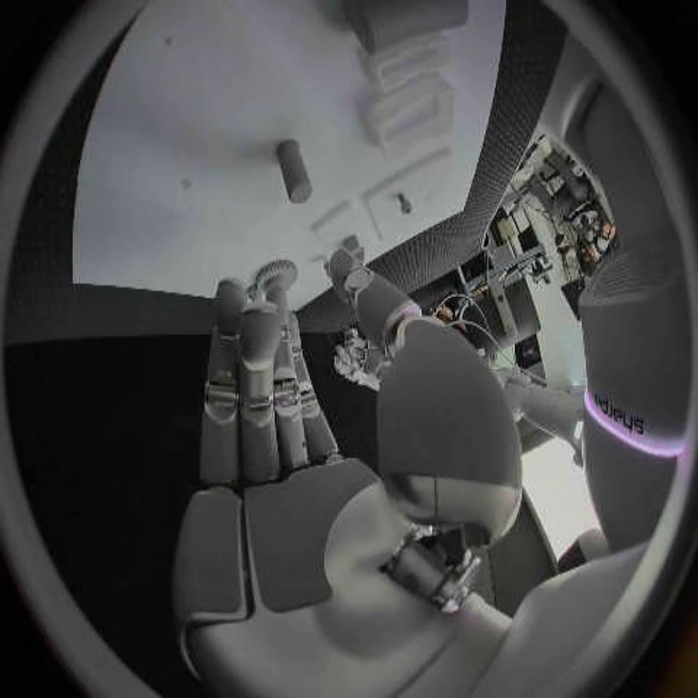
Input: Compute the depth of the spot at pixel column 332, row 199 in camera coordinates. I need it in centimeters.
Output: Approximately 18.5 centimeters.
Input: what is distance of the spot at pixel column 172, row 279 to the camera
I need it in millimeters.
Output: Approximately 163 millimeters.
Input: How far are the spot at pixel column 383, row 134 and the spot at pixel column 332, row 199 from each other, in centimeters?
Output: Approximately 7.6 centimeters.
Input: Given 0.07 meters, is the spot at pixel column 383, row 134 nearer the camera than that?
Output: No.
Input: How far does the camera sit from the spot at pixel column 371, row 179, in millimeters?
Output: Approximately 176 millimeters.
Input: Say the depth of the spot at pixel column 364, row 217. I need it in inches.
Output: Approximately 9.1 inches.
